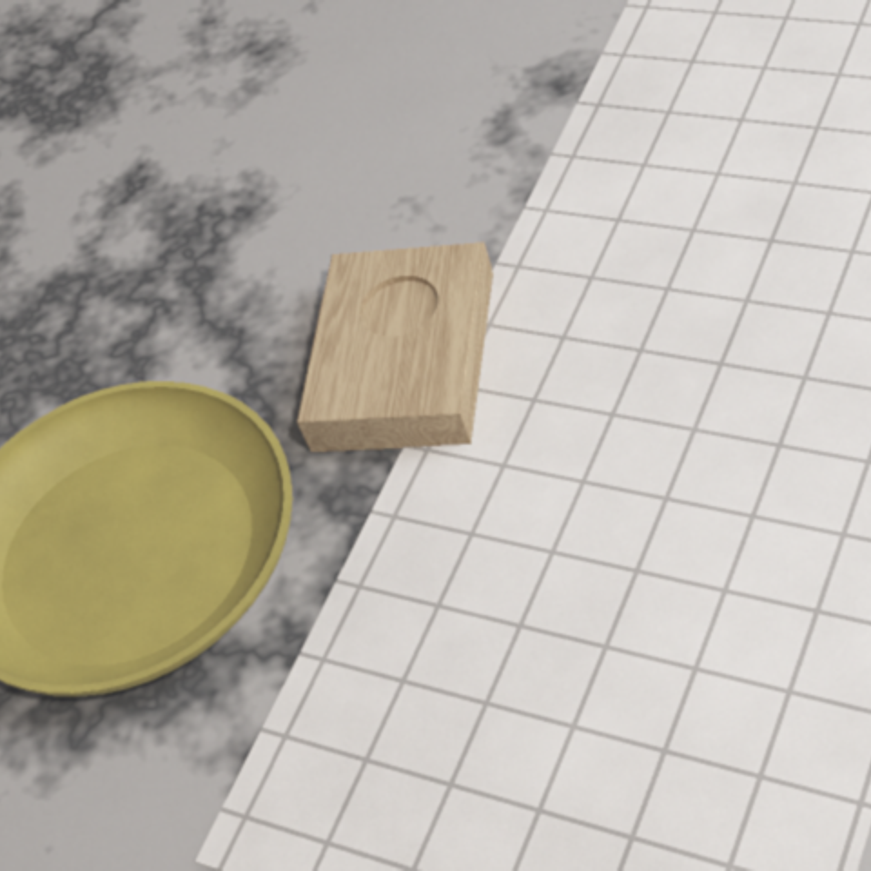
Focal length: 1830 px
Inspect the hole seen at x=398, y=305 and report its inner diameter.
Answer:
1.4in
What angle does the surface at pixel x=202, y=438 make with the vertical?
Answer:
63°
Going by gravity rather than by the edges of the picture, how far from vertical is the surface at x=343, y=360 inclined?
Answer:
90°
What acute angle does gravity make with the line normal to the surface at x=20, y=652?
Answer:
26°
